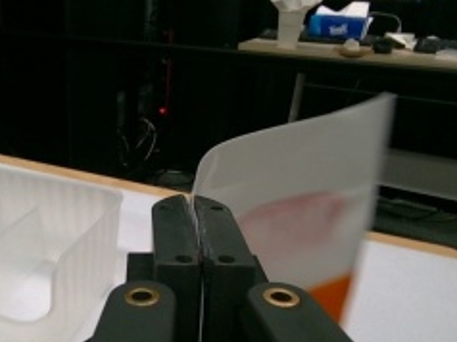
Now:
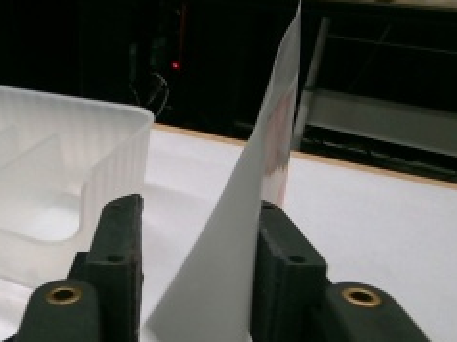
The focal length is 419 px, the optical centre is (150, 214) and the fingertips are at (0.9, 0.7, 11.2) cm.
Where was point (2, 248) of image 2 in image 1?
out of view
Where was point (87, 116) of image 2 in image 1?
[66, 191]
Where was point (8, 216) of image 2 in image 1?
out of view
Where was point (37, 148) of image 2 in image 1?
[19, 223]
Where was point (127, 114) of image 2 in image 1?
[103, 192]
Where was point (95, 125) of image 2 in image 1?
[72, 200]
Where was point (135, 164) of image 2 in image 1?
[108, 240]
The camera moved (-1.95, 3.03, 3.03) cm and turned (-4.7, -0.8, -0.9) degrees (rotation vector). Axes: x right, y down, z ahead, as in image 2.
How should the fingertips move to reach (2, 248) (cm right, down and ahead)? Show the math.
Same point in image 1: out of view, so can't triangulate
Depth: about 27.3 cm
Right of the camera = (x - centre x) * depth / focal length = (2 - 150) * 27.3 / 419 = -9.6 cm
Down from the camera = (y - centre y) * depth / focal length = (248 - 214) * 27.3 / 419 = 2.2 cm
From the fingertips = (right, down, depth) - fingertips = (-9.6, 2.2, 27.3) - (0.9, 0.7, 11.2) = (-10.5, 1.5, 16.1) cm
Between the fingers? no
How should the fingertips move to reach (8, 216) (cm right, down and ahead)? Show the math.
Same point in image 1: out of view, so can't triangulate
Depth: about 33.1 cm
Right of the camera = (x - centre x) * depth / focal length = (8 - 150) * 33.1 / 419 = -11.2 cm
Down from the camera = (y - centre y) * depth / focal length = (216 - 214) * 33.1 / 419 = 0.2 cm
From the fingertips = (right, down, depth) - fingertips = (-11.2, 0.2, 33.1) - (0.9, 0.7, 11.2) = (-12.1, -0.5, 21.9) cm
Between the fingers? no
